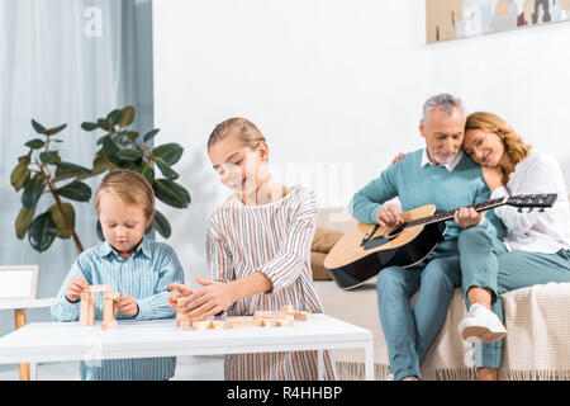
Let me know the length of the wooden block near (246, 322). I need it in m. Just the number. 0.1
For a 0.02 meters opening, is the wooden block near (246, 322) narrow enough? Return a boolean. false
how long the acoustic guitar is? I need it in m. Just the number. 1.0
